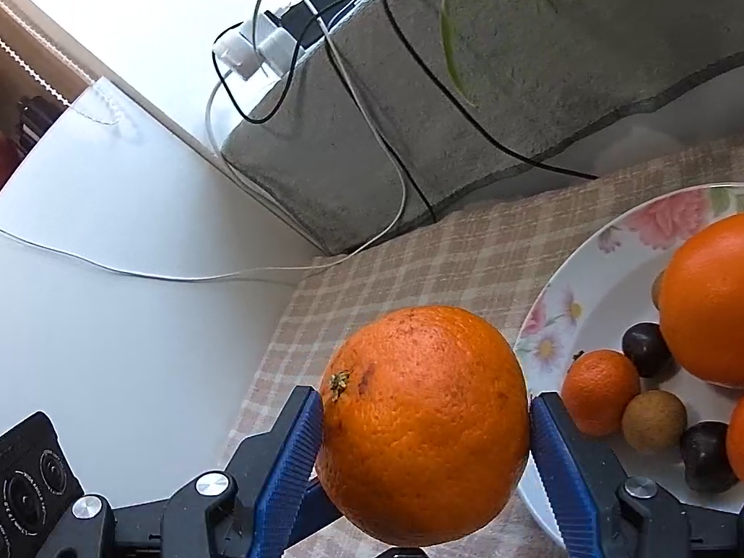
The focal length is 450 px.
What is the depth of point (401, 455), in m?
0.100
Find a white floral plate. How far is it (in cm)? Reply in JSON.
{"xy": [600, 291], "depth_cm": 21.4}
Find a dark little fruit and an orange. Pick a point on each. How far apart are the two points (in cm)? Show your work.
Dark little fruit: pixel (708, 473), depth: about 12.7 cm
Orange: pixel (424, 395), depth: about 10.6 cm
Gap across the image: about 11.2 cm
Depth gap = 12.7 - 10.6 = 2.1 cm
Total distance = sqrt(gap across the image^2 + depth gap^2) = sqrt(11.2^2 + 2.1^2) = 11.4 cm
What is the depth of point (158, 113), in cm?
45.4
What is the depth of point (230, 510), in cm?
7.2
